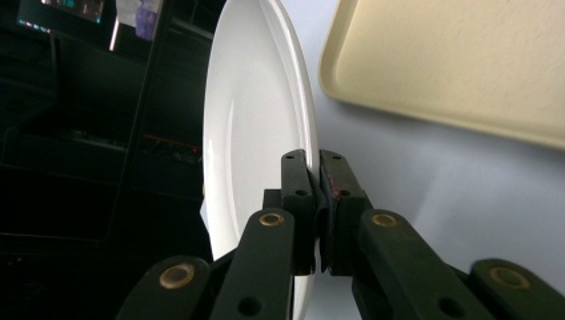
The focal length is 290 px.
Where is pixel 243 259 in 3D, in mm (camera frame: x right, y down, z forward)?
(-8, 20, 60)

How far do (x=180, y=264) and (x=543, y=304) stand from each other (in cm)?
6.8

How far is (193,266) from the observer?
6.0 cm

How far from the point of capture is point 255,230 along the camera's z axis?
69mm

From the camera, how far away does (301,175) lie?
0.306 feet

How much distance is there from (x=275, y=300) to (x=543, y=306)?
4.7cm

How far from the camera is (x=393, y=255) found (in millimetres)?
60

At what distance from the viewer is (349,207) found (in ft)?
0.259

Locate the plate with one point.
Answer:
(253, 134)

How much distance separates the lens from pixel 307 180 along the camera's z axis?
9.0cm

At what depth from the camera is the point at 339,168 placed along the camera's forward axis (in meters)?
0.096

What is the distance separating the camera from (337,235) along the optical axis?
8.1 centimetres

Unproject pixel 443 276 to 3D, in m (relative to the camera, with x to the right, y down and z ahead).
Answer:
(0.030, 0.022, 0.055)
